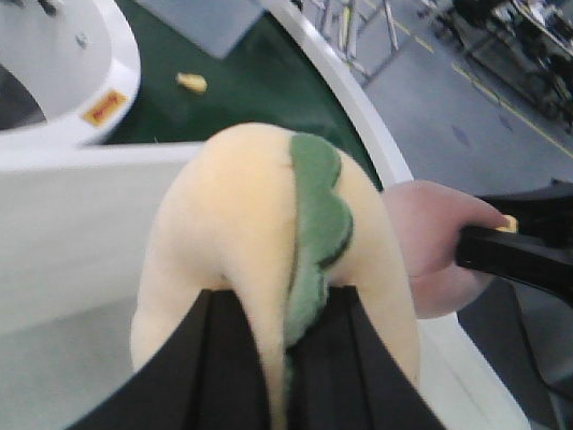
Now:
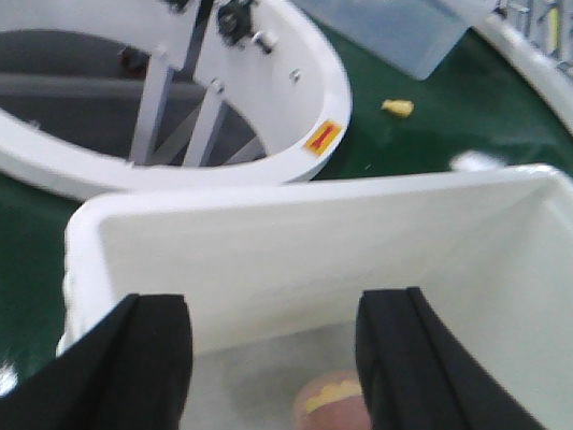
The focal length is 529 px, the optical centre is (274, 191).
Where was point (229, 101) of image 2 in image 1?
[4, 64]
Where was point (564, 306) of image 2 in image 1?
hidden
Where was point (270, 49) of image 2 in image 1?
[54, 10]
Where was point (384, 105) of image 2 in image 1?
[178, 79]
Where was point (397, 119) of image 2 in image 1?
[190, 95]
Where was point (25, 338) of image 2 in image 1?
out of view
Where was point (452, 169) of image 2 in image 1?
hidden
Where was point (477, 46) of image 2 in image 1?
[273, 31]
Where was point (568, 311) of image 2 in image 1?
hidden
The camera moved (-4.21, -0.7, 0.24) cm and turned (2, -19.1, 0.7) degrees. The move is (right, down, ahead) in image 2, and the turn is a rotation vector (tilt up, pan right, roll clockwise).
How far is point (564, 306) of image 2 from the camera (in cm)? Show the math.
Same point in image 1: hidden, so can't triangulate
Depth by eye ≈ 42.1 cm
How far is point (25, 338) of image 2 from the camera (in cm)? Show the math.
Same point in image 1: out of view, so can't triangulate
Depth by eye ≈ 43.1 cm
